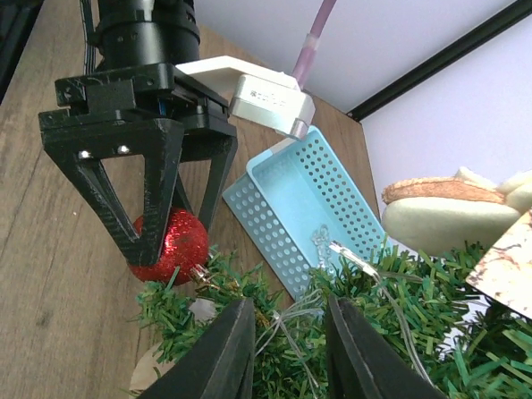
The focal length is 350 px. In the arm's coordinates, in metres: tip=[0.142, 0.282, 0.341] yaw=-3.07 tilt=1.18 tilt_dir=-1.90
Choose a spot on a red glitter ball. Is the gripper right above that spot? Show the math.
Red glitter ball: at (185, 243)
Going straight down, the gripper lands at: (29, 383)
Gap right in the image ≈ 0.013 m
Gap up in the image ≈ 0.060 m
Image right, in the arm's axes = (cos(yaw), sin(yaw)) = (cos(-3.07), sin(-3.07)) = (-0.997, -0.072)
Image up, in the arm's axes = (-sin(yaw), cos(yaw)) = (0.072, -0.997)
Move = gap right × image right + gap up × image up = 0.013 × (-0.997, -0.072) + 0.060 × (0.072, -0.997) = (-0.009, -0.061) m
Target = tip + move = (0.142, 0.282) + (-0.009, -0.061) = (0.133, 0.221) m
Distance to move = √((-0.009)² + (-0.061)²) = 0.062 m
Lined up (within 0.02 m)? 0.062 ≥ 0.02, so no
